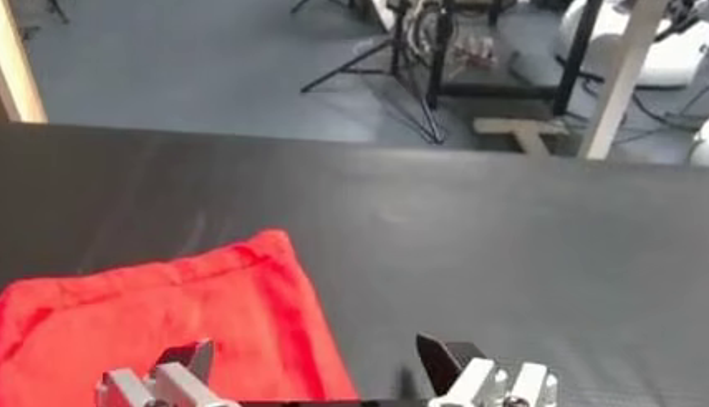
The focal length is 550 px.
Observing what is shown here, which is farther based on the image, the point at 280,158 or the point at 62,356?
the point at 280,158

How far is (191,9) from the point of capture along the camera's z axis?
3.079 meters

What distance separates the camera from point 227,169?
0.334m

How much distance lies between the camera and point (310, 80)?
2384mm

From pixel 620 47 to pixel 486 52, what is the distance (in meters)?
1.226

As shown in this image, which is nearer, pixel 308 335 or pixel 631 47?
pixel 308 335

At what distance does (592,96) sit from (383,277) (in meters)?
2.337

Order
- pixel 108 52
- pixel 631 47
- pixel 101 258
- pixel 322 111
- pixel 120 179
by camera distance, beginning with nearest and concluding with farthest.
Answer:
1. pixel 101 258
2. pixel 120 179
3. pixel 631 47
4. pixel 322 111
5. pixel 108 52

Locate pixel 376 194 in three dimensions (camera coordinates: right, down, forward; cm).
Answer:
(1.2, -0.5, 32.4)

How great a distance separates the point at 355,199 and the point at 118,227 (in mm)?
134

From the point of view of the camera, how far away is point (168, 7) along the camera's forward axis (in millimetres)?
3087

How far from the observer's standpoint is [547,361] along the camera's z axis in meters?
0.239

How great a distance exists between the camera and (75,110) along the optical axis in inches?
82.24

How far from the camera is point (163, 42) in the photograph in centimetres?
267.5

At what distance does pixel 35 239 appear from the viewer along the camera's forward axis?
271 mm

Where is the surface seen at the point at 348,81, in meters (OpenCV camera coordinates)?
(-0.032, -0.522, 2.376)

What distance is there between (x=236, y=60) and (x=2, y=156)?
2.312m

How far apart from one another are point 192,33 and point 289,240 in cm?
278.2

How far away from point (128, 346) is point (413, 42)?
2.007 m

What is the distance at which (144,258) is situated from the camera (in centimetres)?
26.7

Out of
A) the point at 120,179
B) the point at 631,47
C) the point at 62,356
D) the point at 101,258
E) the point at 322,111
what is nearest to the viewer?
the point at 62,356

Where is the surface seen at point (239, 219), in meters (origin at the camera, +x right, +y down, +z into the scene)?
(-0.064, 0.009, 0.296)

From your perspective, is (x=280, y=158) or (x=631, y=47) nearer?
(x=280, y=158)
